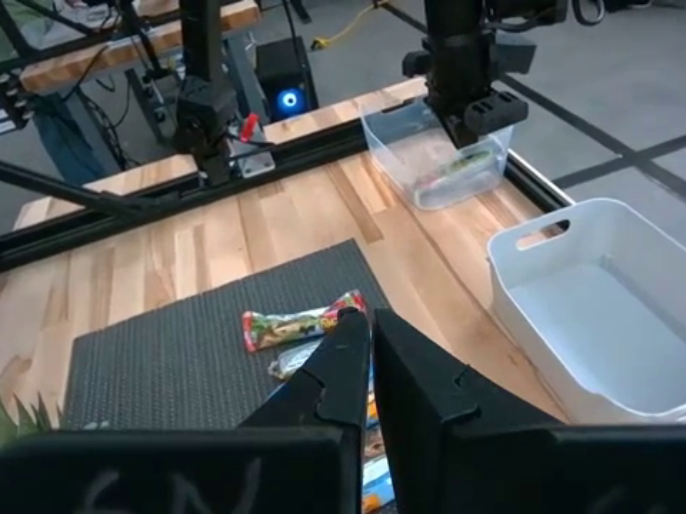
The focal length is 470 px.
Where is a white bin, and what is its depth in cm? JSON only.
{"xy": [655, 347], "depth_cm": 40.0}
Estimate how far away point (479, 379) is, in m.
0.07
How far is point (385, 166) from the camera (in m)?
0.66
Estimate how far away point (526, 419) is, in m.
0.06
